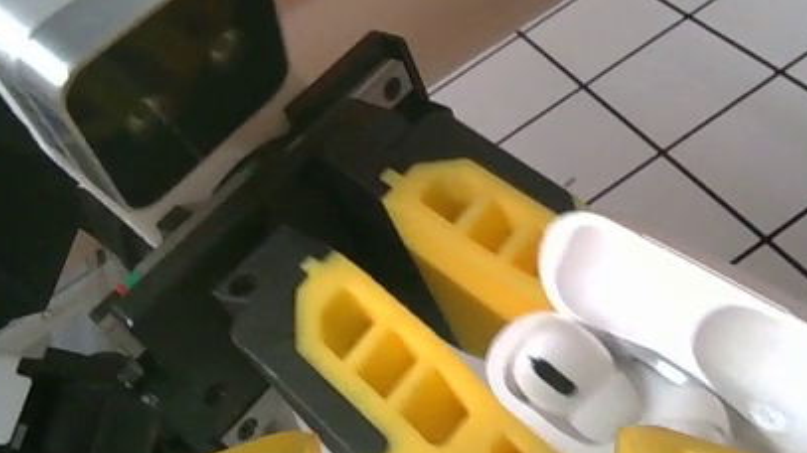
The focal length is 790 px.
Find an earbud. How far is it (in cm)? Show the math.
Pixel: (567, 376)
Endpoints: (554, 415), (605, 346)
Span in pixels = √((605 − 554)² + (415 − 346)²) = 86 px
Physical span ≈ 1.3 cm
Distance = focal length × physical span ÷ span in pixels = 790 × 1.3 ÷ 86 = 11.9 cm
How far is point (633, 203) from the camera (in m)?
0.512
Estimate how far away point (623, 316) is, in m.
0.124
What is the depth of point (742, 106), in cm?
52.9
